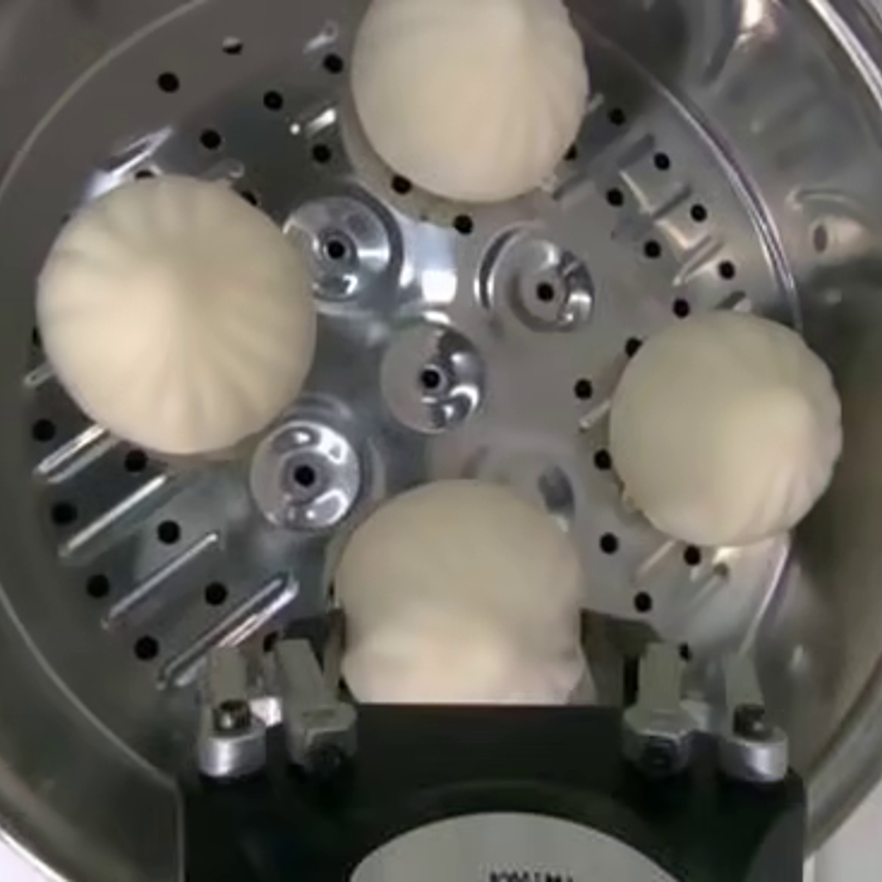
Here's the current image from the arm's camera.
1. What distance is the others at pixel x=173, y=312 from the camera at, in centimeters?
19.8 centimeters.
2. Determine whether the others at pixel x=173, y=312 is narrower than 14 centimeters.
Yep.
